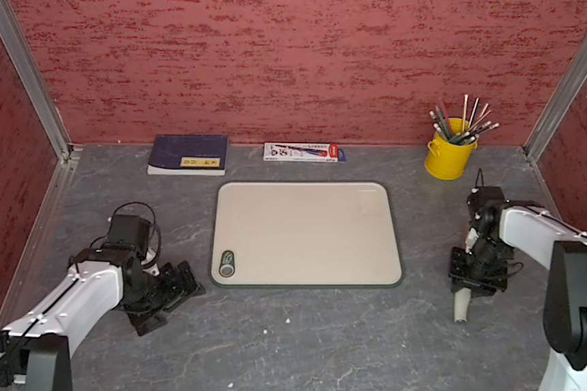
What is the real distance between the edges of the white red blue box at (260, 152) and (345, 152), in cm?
21.1
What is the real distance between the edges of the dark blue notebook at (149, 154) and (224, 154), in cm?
18.4
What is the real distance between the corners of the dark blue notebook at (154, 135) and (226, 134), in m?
0.179
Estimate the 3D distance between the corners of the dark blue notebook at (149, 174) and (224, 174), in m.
0.179
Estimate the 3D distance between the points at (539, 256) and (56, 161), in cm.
110.9
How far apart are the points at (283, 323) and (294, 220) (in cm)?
23.7
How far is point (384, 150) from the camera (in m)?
1.231
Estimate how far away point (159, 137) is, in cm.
123.2
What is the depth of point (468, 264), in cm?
88.3
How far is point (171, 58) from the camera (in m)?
1.072
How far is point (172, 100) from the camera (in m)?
1.158
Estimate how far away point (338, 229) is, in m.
1.069
